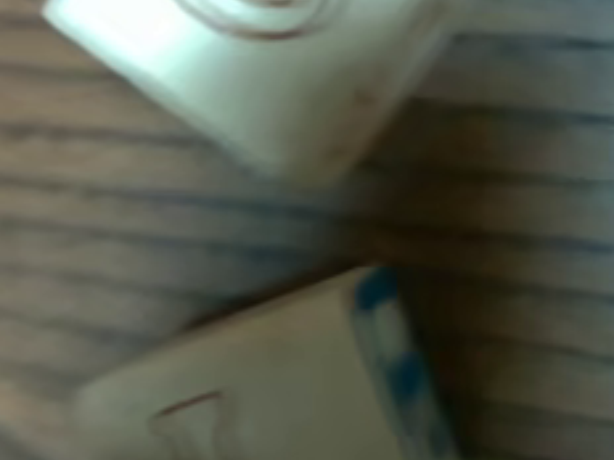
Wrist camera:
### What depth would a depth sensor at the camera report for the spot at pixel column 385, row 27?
80 millimetres

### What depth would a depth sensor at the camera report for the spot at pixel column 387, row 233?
109 millimetres

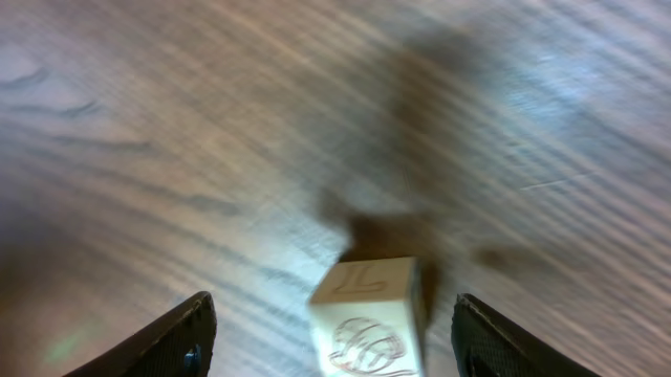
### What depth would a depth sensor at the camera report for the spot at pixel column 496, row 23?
98 millimetres

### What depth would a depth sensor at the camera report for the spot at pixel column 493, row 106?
103 millimetres

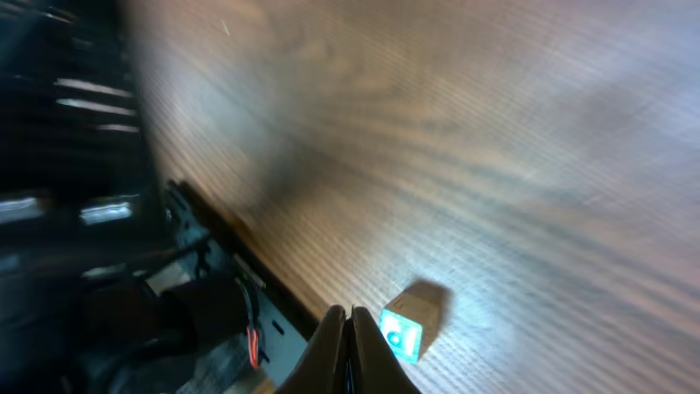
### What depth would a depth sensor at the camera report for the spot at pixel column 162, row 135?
426 millimetres

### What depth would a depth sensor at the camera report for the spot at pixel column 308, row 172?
298 millimetres

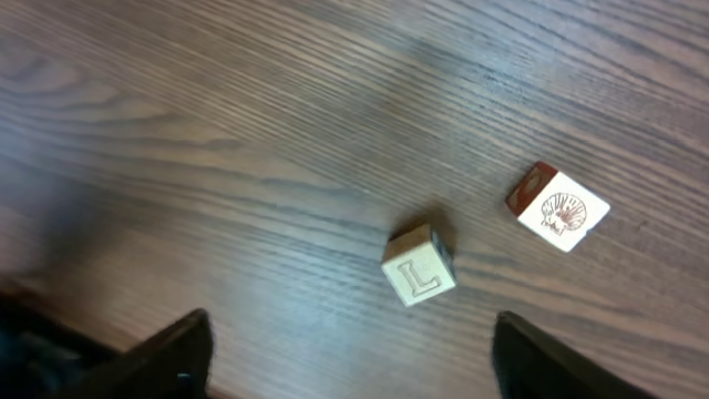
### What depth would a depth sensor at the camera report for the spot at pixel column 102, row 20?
218 millimetres

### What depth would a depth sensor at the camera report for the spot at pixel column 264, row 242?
239 millimetres

